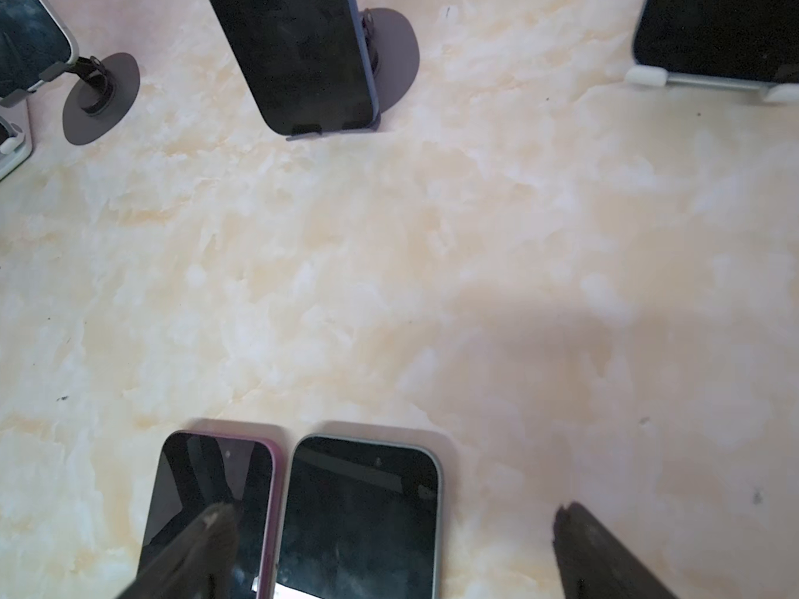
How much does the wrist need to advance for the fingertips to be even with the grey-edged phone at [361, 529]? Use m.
0.046 m
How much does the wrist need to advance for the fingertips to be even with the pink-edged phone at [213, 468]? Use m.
0.078 m
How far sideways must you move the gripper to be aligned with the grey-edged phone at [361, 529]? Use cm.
left by 1.1 cm
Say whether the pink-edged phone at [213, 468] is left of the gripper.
yes
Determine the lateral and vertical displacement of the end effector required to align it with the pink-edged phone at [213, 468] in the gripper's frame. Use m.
left by 0.085 m; down by 0.068 m
